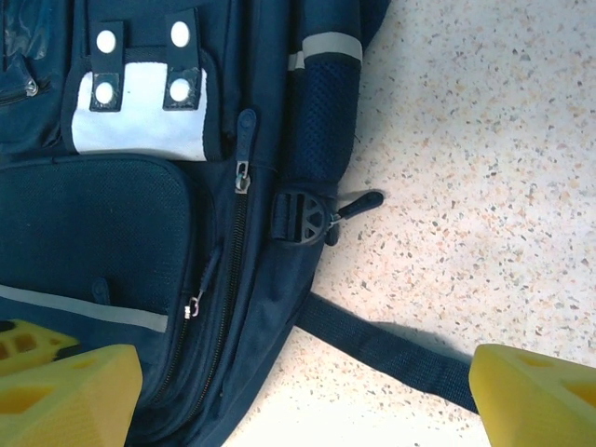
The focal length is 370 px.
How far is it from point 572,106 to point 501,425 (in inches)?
7.52

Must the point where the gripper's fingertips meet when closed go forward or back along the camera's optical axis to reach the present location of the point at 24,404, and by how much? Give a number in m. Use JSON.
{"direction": "back", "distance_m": 0.020}

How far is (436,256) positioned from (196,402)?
169mm

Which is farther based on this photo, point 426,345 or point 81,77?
point 81,77

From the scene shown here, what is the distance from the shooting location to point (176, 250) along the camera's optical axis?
0.691 ft

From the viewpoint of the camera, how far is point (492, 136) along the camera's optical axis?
0.698 ft

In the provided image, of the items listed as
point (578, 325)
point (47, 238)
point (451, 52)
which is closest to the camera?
point (578, 325)

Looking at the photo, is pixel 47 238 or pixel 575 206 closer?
pixel 575 206

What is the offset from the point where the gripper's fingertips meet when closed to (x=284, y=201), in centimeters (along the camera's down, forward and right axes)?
(-4.9, 10.7, -1.0)

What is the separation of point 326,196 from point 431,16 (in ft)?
0.470

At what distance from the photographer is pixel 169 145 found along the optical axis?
227 mm

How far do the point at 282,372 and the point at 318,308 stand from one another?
2.16 inches

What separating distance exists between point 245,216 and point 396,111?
0.398ft

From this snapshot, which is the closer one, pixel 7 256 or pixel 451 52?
pixel 451 52

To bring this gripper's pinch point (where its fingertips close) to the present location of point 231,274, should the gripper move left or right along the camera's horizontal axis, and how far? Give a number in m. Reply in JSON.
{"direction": "left", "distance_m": 0.040}

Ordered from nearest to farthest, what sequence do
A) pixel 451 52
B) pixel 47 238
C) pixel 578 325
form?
1. pixel 578 325
2. pixel 451 52
3. pixel 47 238

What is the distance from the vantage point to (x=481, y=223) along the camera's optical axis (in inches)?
8.34

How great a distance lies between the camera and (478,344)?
0.682 ft

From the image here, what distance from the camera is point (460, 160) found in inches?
8.63

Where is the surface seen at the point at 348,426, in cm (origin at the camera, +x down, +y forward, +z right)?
(12.9, 23.6, 3.2)

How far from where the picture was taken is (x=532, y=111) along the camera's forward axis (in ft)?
0.673

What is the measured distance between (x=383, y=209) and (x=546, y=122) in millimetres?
102

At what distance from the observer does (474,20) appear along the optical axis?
222mm

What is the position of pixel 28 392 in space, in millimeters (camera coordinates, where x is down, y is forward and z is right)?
(33, 72, -54)

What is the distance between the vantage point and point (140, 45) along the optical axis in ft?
0.801

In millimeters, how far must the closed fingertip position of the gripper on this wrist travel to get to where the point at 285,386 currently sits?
182

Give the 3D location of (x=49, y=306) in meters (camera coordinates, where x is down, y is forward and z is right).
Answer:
(0.056, 0.254, -0.176)
